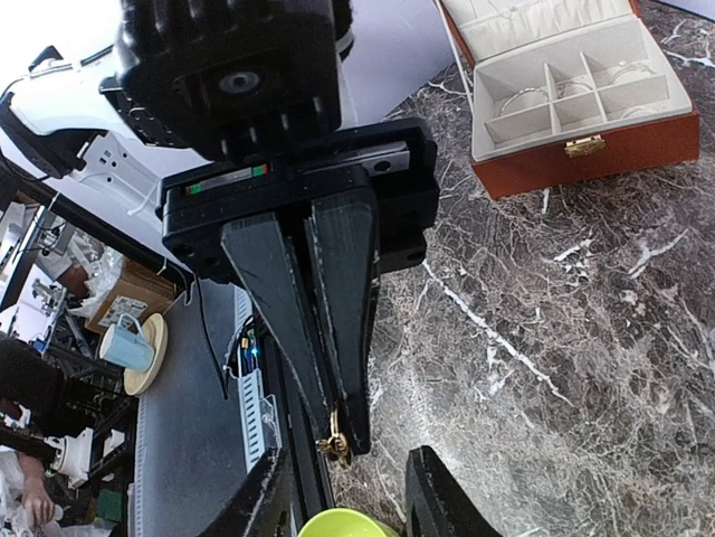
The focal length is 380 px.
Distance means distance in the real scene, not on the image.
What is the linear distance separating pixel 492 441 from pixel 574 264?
0.167m

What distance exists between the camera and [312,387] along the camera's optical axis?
0.348 ft

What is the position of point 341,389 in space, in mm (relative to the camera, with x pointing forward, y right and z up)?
(106, -2, -34)

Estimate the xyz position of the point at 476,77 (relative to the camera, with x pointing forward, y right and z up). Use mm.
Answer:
(413, 159, 235)

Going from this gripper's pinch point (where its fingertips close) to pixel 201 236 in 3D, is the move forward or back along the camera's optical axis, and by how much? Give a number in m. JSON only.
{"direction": "forward", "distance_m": 0.027}

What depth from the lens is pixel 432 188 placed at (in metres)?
0.137

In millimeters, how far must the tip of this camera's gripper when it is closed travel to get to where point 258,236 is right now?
70

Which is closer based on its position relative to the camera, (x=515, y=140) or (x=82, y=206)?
(x=515, y=140)

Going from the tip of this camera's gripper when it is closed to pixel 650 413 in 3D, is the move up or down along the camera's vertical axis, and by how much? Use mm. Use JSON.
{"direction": "down", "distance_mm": 51}

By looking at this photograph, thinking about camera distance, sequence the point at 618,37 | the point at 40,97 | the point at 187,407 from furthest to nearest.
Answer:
the point at 187,407
the point at 618,37
the point at 40,97

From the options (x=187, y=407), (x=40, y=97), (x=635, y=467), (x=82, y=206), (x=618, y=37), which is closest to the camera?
(x=635, y=467)

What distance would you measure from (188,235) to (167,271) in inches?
29.98

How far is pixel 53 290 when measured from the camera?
291.3 centimetres

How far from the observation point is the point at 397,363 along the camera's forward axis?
376mm

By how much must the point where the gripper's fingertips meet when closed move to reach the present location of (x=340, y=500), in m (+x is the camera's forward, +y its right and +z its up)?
(0.239, -0.007, -0.176)

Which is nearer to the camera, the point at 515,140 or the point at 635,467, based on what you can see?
the point at 635,467

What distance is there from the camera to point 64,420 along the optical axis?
203.6 cm

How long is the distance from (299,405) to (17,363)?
96.70 inches

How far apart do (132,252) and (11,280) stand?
0.354 m

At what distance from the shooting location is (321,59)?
5.9 cm

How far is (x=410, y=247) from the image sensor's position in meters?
0.161

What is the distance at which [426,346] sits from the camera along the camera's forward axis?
0.363 m

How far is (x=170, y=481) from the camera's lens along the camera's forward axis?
1.717 ft

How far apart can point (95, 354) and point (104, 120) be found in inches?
137.55

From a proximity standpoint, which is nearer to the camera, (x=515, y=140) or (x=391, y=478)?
(x=391, y=478)

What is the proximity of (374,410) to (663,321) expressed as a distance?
0.276m

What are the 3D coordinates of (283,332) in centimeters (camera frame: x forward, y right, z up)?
(10.8, -1.8, -1.8)
